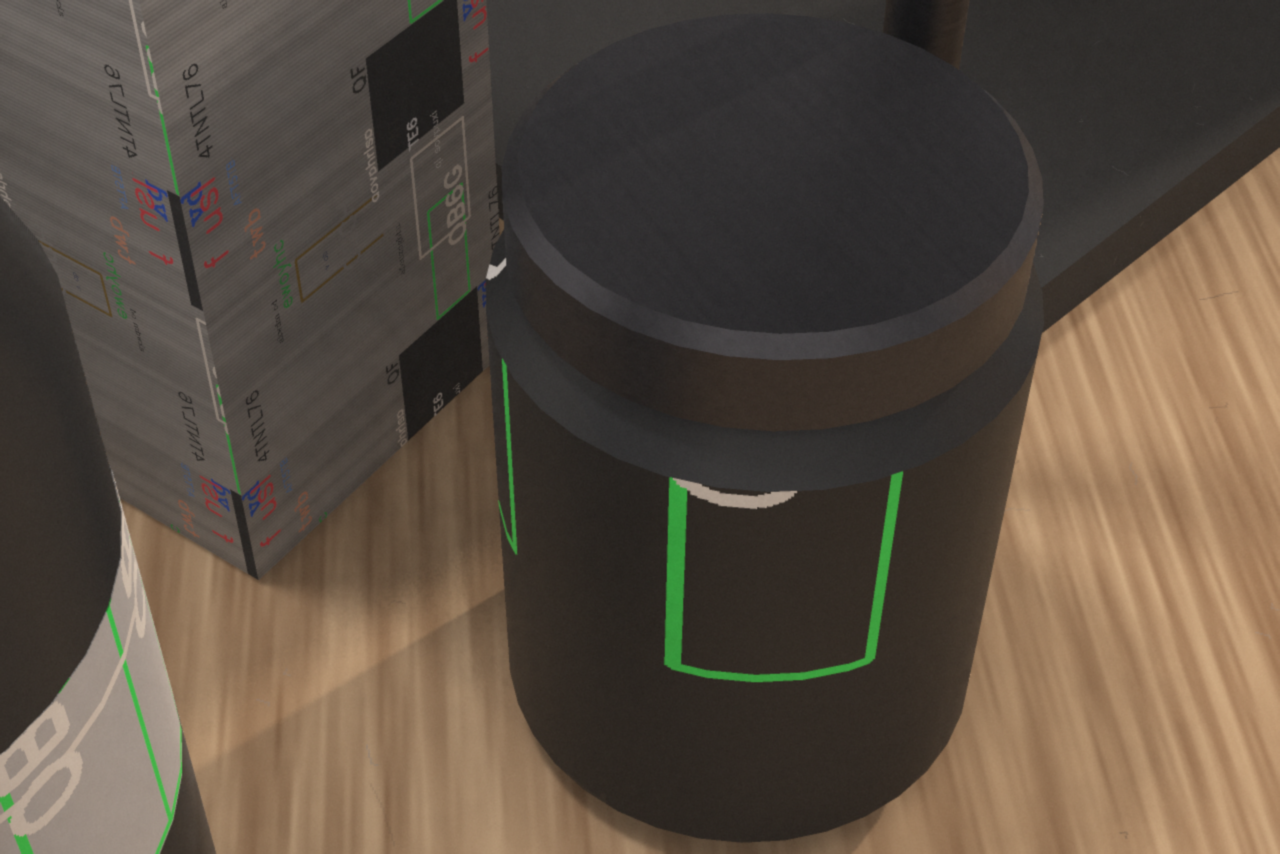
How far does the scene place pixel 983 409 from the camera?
0.756 feet

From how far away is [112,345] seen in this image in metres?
0.294

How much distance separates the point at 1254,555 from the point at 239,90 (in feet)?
0.579

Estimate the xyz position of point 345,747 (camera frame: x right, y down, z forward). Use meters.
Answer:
(-0.044, 0.048, 0.293)

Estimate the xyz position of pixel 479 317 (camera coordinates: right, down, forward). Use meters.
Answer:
(-0.028, -0.019, 0.338)

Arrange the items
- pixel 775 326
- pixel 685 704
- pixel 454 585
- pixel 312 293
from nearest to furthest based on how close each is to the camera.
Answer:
pixel 775 326, pixel 685 704, pixel 312 293, pixel 454 585

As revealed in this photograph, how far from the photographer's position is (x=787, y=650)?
9.61 inches

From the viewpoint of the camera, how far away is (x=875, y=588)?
23.9cm

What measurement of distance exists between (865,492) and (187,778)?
0.081 meters

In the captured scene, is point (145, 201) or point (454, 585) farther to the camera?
point (454, 585)

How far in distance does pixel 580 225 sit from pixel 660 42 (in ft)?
0.121

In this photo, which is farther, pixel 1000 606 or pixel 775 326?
pixel 1000 606

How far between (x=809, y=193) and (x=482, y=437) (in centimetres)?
12.2

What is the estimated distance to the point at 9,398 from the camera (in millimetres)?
144

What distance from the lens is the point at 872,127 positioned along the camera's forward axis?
23.7 cm

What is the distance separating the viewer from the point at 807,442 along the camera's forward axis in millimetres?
223

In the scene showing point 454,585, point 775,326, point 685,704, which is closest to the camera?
point 775,326

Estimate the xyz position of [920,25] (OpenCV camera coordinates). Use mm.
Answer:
(37, -53, 262)

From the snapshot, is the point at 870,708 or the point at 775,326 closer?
the point at 775,326

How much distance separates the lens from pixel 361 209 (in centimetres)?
29.4

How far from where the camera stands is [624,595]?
24.3 cm

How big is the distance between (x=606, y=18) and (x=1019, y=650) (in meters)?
0.165

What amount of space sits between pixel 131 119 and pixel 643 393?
8.1cm
